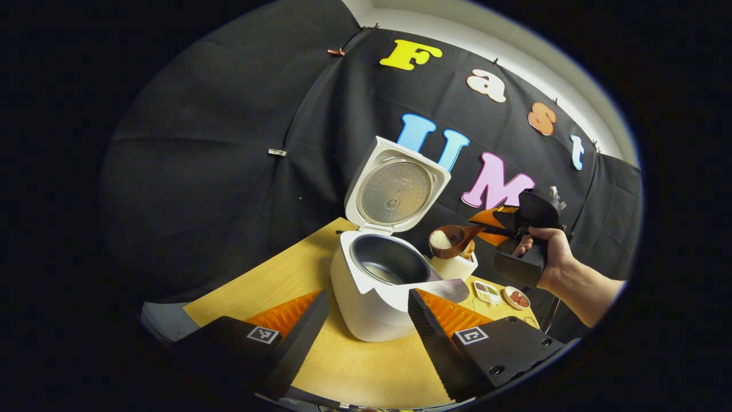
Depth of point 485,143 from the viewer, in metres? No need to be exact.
0.68 metres
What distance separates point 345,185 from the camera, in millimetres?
840 millimetres
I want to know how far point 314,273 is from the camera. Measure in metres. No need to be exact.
0.44 metres
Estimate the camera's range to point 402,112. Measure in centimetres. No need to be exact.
73 centimetres
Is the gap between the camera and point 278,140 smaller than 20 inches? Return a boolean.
false
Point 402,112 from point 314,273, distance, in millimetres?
817 millimetres
